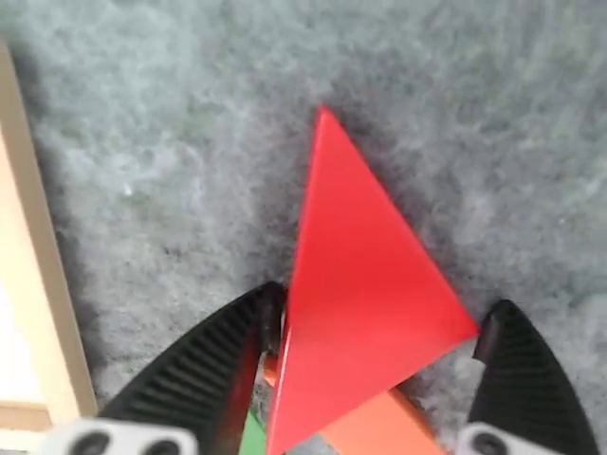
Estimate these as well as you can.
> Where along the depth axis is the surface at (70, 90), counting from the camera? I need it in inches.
4 in.
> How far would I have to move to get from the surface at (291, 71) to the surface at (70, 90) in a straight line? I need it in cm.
5 cm.
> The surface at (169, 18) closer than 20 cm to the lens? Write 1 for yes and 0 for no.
1
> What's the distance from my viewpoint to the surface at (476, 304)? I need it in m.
0.11 m.
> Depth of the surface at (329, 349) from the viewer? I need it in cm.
11 cm.
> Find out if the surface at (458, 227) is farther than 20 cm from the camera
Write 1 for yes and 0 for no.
0
